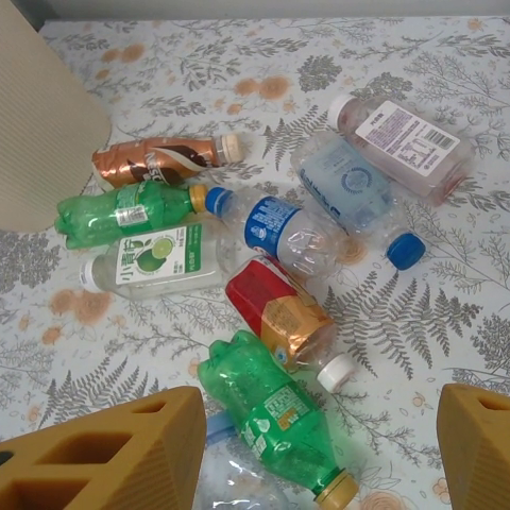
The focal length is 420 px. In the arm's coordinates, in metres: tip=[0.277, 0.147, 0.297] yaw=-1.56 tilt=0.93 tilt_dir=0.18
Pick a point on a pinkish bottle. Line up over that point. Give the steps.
Pinkish bottle: at (403, 138)
Spot straight below the gripper: (399, 442)
Gap right in the picture: about 0.031 m
Gap up in the picture: about 0.272 m
Picture right, in the arm's axes = (cos(yaw), sin(yaw)) = (cos(-1.56), sin(-1.56)) = (0.011, -1.000)
Picture up, in the arm's axes = (-sin(yaw), cos(yaw)) = (1.000, 0.011)
Move = gap right * picture right + gap up * picture up = 0.031 * (0.011, -1.000) + 0.272 * (1.000, 0.011) = (0.272, -0.028) m
New position = tip + move = (0.277, 0.147) + (0.272, -0.028) = (0.549, 0.119) m
Distance to move = sqrt(0.272^2 + (-0.028)^2) = 0.273 m
Lined up before moving (within 0.02 m)? 0.273 >= 0.02, so no
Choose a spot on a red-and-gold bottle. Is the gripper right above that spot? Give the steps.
Red-and-gold bottle: at (281, 313)
Spot straight below the gripper: (399, 442)
Gap right in the picture: about -0.085 m
Gap up in the picture: about 0.097 m
Picture right, in the arm's axes = (cos(yaw), sin(yaw)) = (cos(-1.56), sin(-1.56)) = (0.011, -1.000)
Picture up, in the arm's axes = (-sin(yaw), cos(yaw)) = (1.000, 0.011)
Move = gap right * picture right + gap up * picture up = -0.085 * (0.011, -1.000) + 0.097 * (1.000, 0.011) = (0.096, 0.086) m
New position = tip + move = (0.277, 0.147) + (0.096, 0.086) = (0.373, 0.233) m
Distance to move = sqrt(0.096^2 + 0.086^2) = 0.129 m
Lined up (within 0.02 m)? 0.129 >= 0.02, so no
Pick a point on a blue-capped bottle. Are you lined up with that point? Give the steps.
Blue-capped bottle: at (281, 228)
Spot straight below the gripper: (399, 442)
Gap right in the picture: about -0.087 m
Gap up in the picture: about 0.177 m
Picture right, in the arm's axes = (cos(yaw), sin(yaw)) = (cos(-1.56), sin(-1.56)) = (0.011, -1.000)
Picture up, in the arm's axes = (-sin(yaw), cos(yaw)) = (1.000, 0.011)
Move = gap right * picture right + gap up * picture up = -0.087 * (0.011, -1.000) + 0.177 * (1.000, 0.011) = (0.176, 0.089) m
New position = tip + move = (0.277, 0.147) + (0.176, 0.089) = (0.453, 0.236) m
Distance to move = sqrt(0.176^2 + 0.089^2) = 0.197 m
Lined up (within 0.02 m)? 0.197 >= 0.02, so no
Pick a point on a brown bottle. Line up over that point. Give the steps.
Brown bottle: at (159, 163)
Spot straight below the gripper: (399, 442)
Gap right in the picture: about -0.234 m
Gap up in the picture: about 0.284 m
Picture right, in the arm's axes = (cos(yaw), sin(yaw)) = (cos(-1.56), sin(-1.56)) = (0.011, -1.000)
Picture up, in the arm's axes = (-sin(yaw), cos(yaw)) = (1.000, 0.011)
Move = gap right * picture right + gap up * picture up = -0.234 * (0.011, -1.000) + 0.284 * (1.000, 0.011) = (0.281, 0.237) m
New position = tip + move = (0.277, 0.147) + (0.281, 0.237) = (0.558, 0.384) m
Distance to move = sqrt(0.281^2 + 0.237^2) = 0.368 m
Lined up before moving (within 0.02 m)? 0.368 >= 0.02, so no
